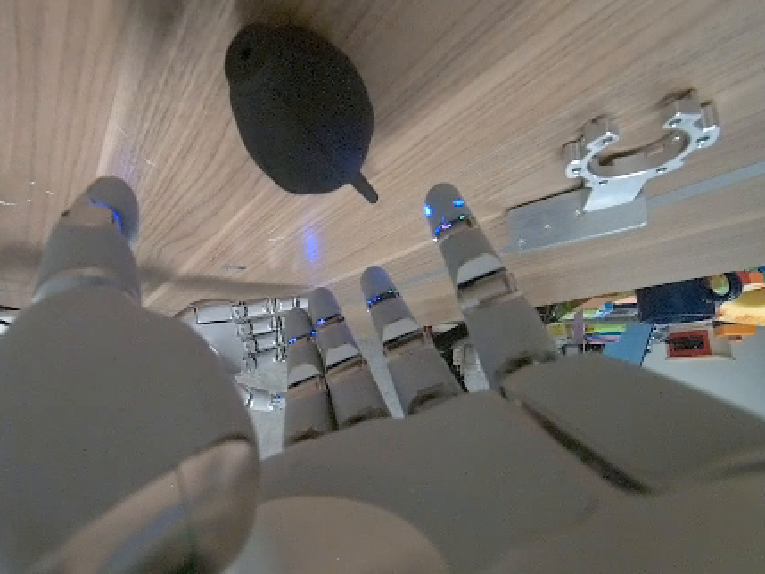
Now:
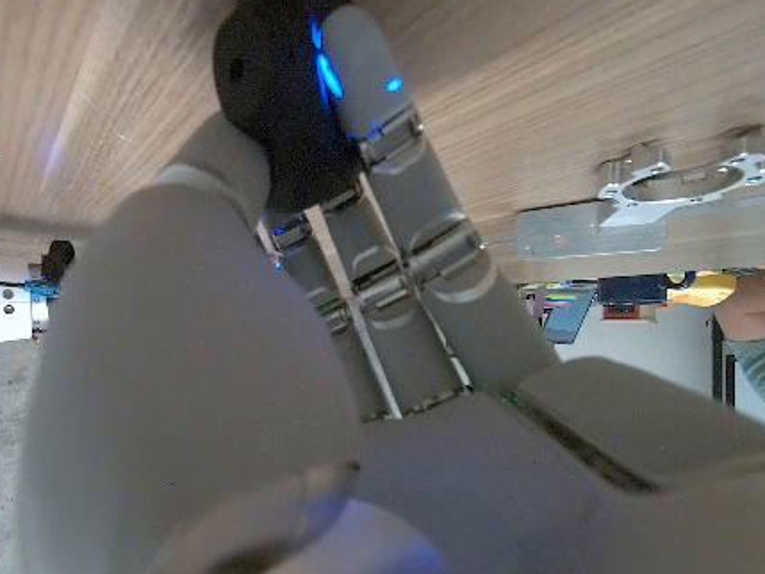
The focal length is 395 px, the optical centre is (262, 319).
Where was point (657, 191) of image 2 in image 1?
[623, 167]
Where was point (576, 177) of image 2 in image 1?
[546, 164]
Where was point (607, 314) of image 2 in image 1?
[673, 352]
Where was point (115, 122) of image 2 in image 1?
[141, 147]
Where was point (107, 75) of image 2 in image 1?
[133, 104]
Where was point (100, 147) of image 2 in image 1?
[132, 173]
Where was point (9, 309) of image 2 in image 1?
hidden
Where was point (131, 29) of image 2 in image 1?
[147, 62]
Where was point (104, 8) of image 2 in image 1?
[128, 47]
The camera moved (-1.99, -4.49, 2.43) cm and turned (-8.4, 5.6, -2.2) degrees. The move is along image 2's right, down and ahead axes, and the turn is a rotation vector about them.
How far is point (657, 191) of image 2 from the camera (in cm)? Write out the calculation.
Match in image 1: (623, 167)
Lens distortion: small, but non-square pixels can throw off triangulation
Depth by eye: about 21.0 cm
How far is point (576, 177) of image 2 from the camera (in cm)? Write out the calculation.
Match in image 1: (546, 164)
Lens distortion: small, but non-square pixels can throw off triangulation
Depth by eye: about 22.1 cm
